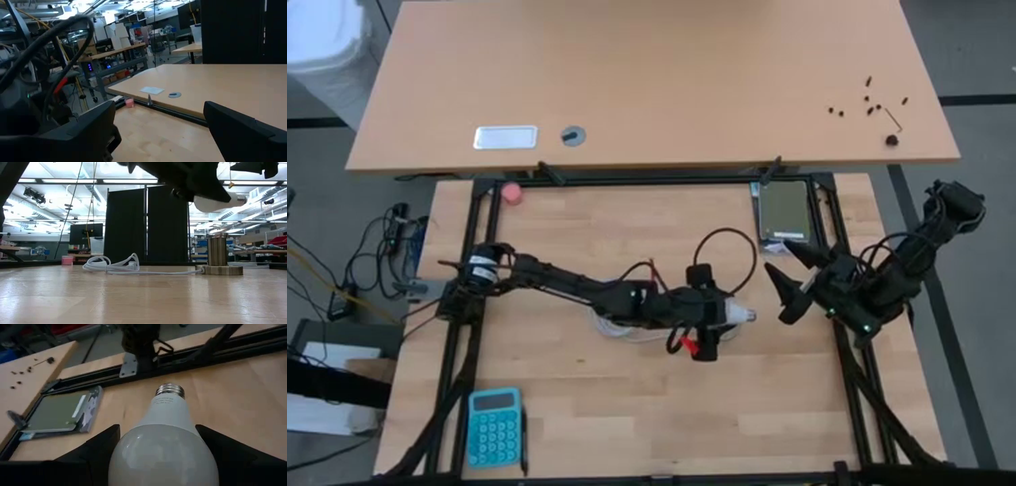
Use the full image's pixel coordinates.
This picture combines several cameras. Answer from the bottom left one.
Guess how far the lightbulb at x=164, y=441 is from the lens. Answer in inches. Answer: Approx. 2.8 inches.
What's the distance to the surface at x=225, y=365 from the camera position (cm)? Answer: Approx. 35.2 centimeters.
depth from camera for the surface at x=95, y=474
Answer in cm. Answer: Approx. 6.6 centimeters.
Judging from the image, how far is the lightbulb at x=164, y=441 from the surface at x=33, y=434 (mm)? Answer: Approx. 445 millimeters.
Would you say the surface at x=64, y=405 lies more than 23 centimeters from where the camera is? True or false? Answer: True.
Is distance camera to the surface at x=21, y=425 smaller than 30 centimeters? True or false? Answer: False.
